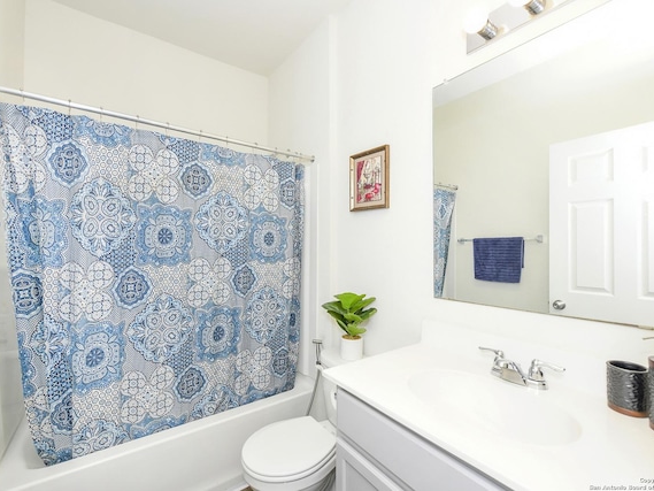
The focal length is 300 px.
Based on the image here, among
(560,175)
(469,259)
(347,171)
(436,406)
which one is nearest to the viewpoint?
(436,406)

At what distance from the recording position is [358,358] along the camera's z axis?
1.51m

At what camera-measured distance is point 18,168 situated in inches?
43.7

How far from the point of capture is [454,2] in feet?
3.92

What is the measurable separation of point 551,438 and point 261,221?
1.51m

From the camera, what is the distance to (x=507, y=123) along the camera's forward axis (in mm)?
1097

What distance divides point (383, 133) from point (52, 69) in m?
1.96

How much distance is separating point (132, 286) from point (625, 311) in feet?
5.84

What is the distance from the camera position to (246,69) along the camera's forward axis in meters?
2.40

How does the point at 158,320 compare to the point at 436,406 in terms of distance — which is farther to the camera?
the point at 158,320

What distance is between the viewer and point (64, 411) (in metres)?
1.20

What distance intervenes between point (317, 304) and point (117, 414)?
3.72 ft

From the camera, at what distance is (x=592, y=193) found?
889 millimetres

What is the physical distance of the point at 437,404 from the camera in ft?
2.91

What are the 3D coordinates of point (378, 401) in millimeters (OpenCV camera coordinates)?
(136, 414, 788)

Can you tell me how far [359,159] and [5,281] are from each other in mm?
1774

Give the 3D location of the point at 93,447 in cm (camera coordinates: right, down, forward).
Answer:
(-101, 88, 126)

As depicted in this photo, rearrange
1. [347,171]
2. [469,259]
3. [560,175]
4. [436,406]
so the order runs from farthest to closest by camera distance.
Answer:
[347,171], [469,259], [560,175], [436,406]

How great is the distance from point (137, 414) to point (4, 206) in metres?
1.04

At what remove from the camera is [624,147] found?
2.72ft

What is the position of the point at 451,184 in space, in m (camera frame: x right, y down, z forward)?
(0.51, -0.25, 1.24)

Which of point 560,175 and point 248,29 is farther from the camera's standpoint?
point 248,29

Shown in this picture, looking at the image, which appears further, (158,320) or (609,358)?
(158,320)
